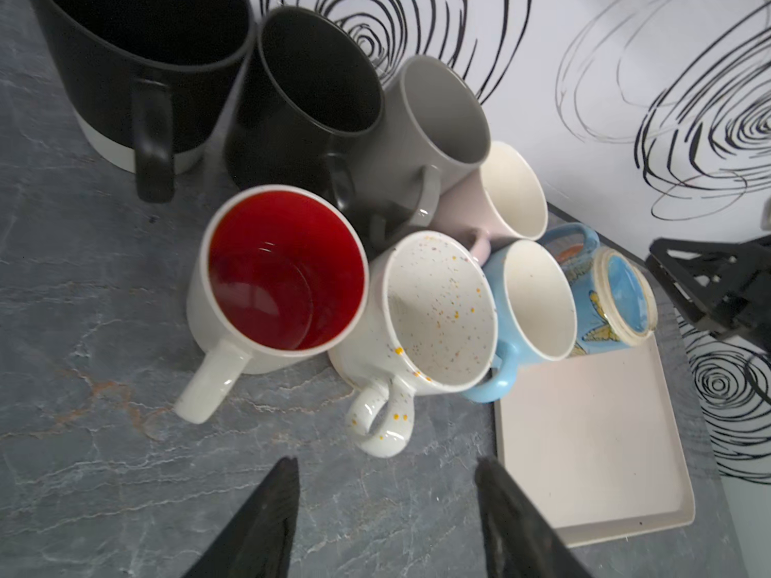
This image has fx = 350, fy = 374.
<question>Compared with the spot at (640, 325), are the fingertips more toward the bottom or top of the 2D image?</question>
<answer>Bottom.</answer>
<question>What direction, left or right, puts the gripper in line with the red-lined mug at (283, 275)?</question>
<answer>Left.</answer>
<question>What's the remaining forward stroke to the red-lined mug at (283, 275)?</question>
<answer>156 mm.</answer>
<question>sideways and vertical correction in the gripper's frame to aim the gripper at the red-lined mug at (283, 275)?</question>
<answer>71 mm left / 22 mm down.</answer>
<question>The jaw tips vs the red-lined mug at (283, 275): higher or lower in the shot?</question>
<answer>Lower.</answer>
